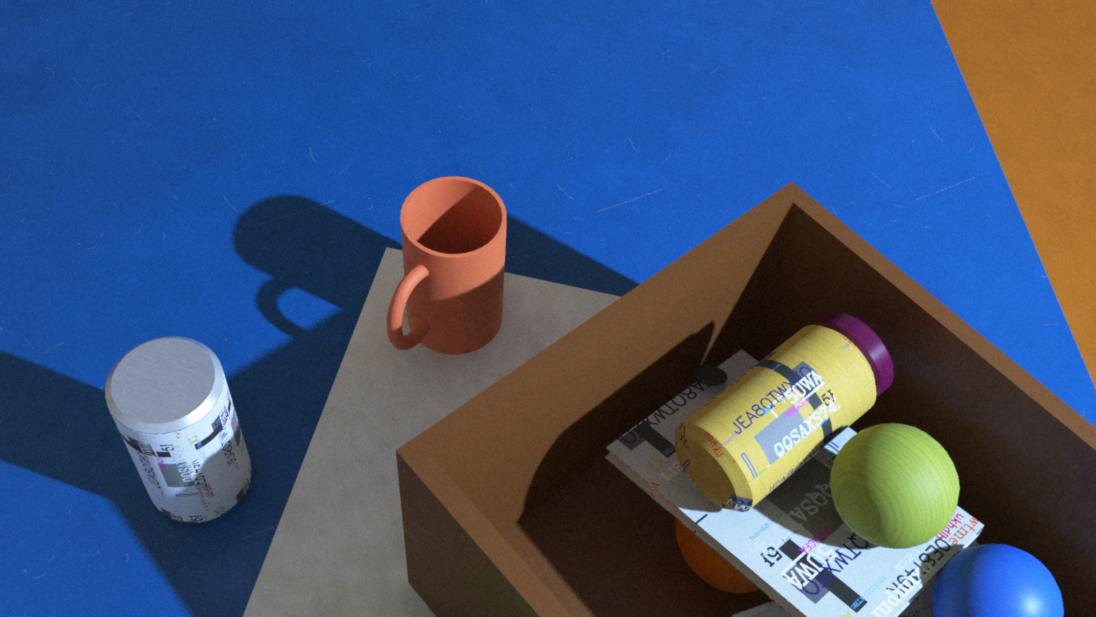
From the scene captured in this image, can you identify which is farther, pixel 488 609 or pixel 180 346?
pixel 180 346

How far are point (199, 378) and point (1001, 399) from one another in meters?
0.455

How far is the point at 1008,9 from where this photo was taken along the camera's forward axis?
2.574m

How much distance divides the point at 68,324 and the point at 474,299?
0.294 m

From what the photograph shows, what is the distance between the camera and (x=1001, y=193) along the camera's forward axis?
0.972 m

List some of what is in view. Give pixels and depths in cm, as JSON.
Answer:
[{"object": "jar", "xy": [783, 411], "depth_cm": 65.3}, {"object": "can", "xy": [180, 427], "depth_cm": 67.0}]

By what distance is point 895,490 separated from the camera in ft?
2.049

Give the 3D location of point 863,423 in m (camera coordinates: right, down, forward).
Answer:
(0.207, 0.075, 0.786)

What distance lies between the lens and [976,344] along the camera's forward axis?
0.670m

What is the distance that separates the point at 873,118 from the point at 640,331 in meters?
0.424

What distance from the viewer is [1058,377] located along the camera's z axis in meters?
0.868

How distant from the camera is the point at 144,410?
67.1cm

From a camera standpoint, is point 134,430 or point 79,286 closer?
point 134,430

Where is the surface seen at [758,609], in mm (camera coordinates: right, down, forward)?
(120, 172, 682)

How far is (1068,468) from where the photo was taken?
65.7 centimetres

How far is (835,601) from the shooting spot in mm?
642

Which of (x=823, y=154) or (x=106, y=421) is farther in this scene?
(x=823, y=154)

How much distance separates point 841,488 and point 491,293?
277 mm
